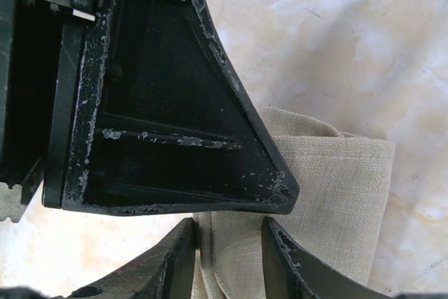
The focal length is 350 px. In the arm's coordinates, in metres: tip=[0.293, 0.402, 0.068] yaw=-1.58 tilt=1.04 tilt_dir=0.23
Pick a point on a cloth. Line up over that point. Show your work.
Cloth: pixel (339, 163)
Going straight down, the gripper lands at: (232, 225)
Error right in the image ≈ 0.046 m
Error up in the image ≈ 0.025 m
Image right, in the arm's axes = (cos(yaw), sin(yaw)) = (cos(-1.58), sin(-1.58)) = (-0.009, -1.000)
Image up, in the arm's axes = (-sin(yaw), cos(yaw)) = (1.000, -0.009)
Move = error right × image right + error up × image up = 0.046 × (-0.009, -1.000) + 0.025 × (1.000, -0.009) = (0.025, -0.046) m
Target = tip + move = (0.293, 0.402) + (0.025, -0.046) = (0.318, 0.356) m
Distance to move = √(0.025² + (-0.046)²) = 0.052 m
Lined up before moving (within 0.02 m)? 0.052 ≥ 0.02, so no
